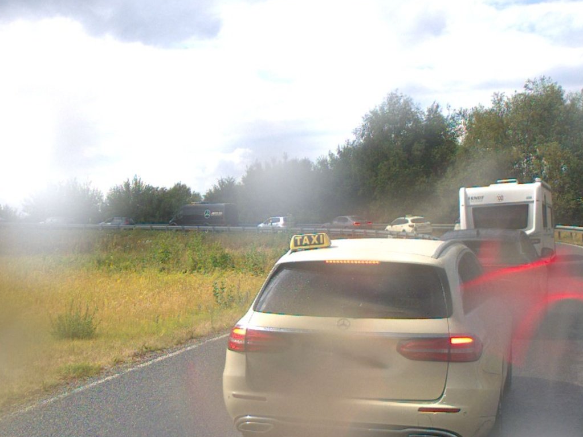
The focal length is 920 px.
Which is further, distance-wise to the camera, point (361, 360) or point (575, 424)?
point (575, 424)

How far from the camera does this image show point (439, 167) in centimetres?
7965

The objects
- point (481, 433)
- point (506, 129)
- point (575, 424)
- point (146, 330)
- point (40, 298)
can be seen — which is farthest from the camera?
point (506, 129)

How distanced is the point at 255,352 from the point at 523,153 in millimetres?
69735

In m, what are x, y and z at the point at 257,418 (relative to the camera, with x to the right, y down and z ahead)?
(-0.21, 1.18, 5.67)

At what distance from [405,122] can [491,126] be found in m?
7.99

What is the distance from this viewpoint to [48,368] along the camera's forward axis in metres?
10.9

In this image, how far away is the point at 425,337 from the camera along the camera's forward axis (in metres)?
5.53

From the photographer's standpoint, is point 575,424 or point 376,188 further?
point 376,188

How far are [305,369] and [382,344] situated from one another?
0.50 m

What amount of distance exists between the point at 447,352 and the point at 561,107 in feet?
228

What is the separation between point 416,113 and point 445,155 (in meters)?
4.30

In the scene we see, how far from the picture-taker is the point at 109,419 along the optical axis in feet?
24.9

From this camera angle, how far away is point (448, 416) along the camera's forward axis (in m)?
5.45

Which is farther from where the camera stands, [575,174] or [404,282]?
[575,174]

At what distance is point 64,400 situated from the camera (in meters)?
8.36

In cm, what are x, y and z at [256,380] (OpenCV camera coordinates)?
(-23, 98, 580)

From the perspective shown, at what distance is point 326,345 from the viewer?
18.5 ft

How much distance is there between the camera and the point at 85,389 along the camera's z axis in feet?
30.0

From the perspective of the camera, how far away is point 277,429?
5.63m

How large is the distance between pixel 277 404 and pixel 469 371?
1164 millimetres

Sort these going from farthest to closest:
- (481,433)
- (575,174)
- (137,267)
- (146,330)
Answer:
(575,174) → (137,267) → (146,330) → (481,433)

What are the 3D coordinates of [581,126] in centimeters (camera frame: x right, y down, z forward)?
(2156, -653, 7066)
